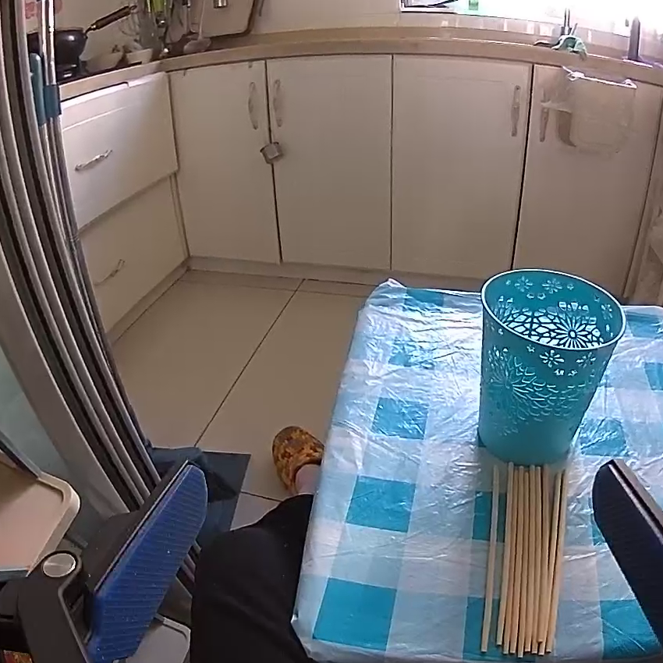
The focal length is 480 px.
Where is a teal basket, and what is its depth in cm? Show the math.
Location: (554, 331)
Opposite edges: (549, 463), (554, 272)
Size in pixels = √((554 - 549)² + (463 - 272)²) = 191 px
True size ≈ 18.9 cm
Depth = focal length · true size / size in pixels = 480 · 18.9 / 191 = 47.5 cm
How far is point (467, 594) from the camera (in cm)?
33.4
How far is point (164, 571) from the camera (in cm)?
8.5
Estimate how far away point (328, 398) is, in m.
1.139
